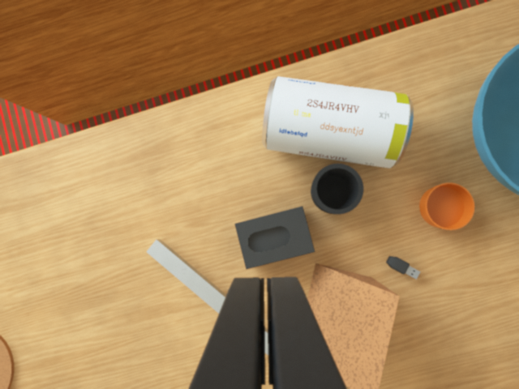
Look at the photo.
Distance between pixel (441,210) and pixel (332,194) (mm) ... 104
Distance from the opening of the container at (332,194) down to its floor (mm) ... 39
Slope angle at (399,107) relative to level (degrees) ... 21
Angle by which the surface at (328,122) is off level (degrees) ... 17
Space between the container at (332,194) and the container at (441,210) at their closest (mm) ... 62
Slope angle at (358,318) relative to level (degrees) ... 58
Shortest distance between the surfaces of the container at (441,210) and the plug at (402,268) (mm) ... 42
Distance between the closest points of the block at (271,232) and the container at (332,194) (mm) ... 11
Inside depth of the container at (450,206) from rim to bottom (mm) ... 15
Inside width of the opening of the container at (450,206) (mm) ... 41
